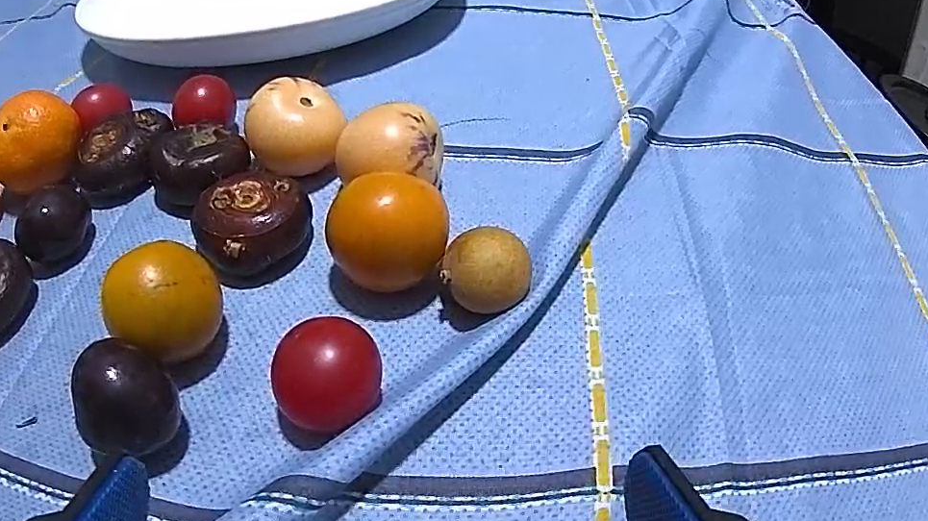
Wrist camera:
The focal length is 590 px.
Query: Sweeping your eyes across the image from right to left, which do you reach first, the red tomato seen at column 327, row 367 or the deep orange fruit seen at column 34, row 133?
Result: the red tomato
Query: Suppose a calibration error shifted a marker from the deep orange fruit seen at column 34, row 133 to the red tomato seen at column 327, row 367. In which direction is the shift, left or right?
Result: right
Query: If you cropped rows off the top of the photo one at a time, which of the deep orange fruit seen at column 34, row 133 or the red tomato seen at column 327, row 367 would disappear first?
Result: the deep orange fruit
